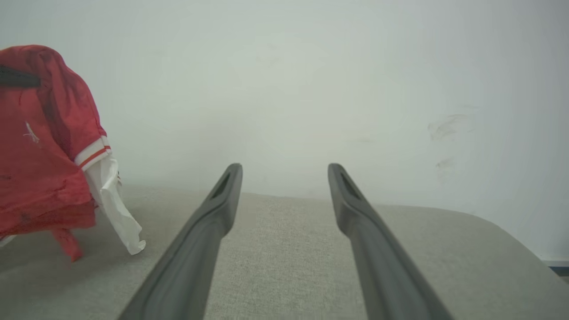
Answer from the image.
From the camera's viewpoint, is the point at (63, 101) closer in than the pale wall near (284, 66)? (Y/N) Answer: Y.
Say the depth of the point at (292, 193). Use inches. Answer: 24.3 inches.
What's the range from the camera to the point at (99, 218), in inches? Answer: 13.5 inches.
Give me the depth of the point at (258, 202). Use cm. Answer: 40.7 centimeters.
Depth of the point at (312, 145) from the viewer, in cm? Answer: 56.2 centimeters.
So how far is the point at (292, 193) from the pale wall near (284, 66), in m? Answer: 0.333 meters.
